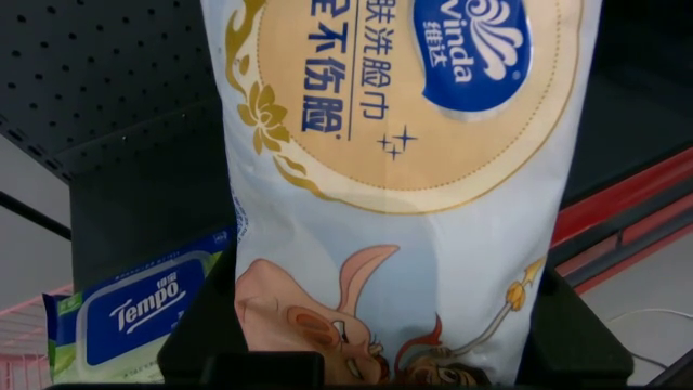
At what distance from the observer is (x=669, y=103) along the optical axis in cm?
44.8

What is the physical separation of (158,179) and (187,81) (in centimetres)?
12.1

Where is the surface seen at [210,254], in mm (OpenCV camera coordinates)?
(-117, 47, 316)

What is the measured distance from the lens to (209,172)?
0.432 metres

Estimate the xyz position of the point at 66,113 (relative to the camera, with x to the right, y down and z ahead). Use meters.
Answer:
(-0.301, -0.095, 0.391)

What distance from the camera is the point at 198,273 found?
0.993 ft

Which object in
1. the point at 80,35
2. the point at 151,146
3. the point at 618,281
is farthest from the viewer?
the point at 618,281

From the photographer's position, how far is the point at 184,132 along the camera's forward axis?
464 mm

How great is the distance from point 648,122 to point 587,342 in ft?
1.606

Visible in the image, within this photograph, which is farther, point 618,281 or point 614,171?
point 618,281

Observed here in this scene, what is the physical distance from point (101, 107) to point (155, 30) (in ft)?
0.367

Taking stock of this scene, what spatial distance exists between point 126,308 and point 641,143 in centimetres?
56.0

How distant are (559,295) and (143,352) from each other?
28.5cm

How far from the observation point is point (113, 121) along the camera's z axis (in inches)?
16.53

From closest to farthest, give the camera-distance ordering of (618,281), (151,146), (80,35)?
(80,35) → (151,146) → (618,281)

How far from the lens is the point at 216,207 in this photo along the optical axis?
40.4 centimetres

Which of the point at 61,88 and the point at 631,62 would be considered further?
the point at 631,62

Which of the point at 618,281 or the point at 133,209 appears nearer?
the point at 133,209

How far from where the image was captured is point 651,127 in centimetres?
42.8

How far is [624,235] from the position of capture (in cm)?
81.1

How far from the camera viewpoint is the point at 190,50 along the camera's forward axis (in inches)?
15.52

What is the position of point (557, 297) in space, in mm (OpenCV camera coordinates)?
(55, 25, 91)

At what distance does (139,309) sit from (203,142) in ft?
0.778
